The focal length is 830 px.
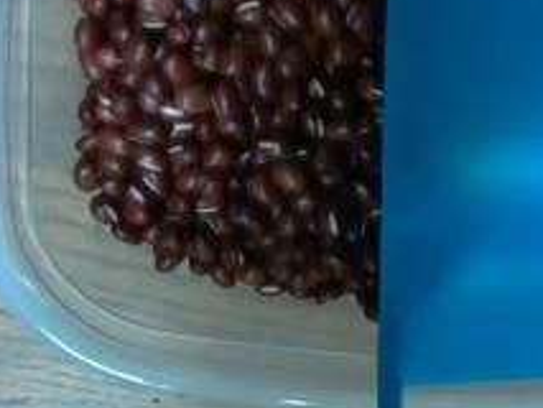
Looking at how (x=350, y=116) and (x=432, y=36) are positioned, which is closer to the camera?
(x=432, y=36)

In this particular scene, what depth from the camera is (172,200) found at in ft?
0.609

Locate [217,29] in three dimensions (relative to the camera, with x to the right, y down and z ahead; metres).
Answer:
(-0.010, -0.034, 0.171)

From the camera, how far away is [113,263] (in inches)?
9.32

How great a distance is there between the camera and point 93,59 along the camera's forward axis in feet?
0.586

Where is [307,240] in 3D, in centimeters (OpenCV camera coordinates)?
(0.8, 0.8, 18.3)

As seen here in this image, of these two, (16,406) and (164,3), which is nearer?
(164,3)

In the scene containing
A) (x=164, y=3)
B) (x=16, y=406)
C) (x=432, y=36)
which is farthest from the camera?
(x=16, y=406)

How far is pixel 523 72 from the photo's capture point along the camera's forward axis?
0.371 ft

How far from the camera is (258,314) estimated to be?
245mm

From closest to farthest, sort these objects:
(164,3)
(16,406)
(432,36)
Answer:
(432,36) → (164,3) → (16,406)

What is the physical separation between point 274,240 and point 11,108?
0.190 ft

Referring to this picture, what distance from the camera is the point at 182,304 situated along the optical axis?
0.242 meters

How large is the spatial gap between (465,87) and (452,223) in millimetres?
19

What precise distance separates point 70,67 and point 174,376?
9.0cm

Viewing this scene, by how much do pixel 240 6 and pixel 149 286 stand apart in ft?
0.321

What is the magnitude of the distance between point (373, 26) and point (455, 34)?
5.3 centimetres

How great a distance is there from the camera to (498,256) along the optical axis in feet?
0.381

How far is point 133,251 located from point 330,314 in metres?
0.058

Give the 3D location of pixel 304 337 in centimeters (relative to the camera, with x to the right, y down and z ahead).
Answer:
(1.1, 4.0, 24.8)

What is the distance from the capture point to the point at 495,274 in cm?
11.7

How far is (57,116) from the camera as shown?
0.229 meters
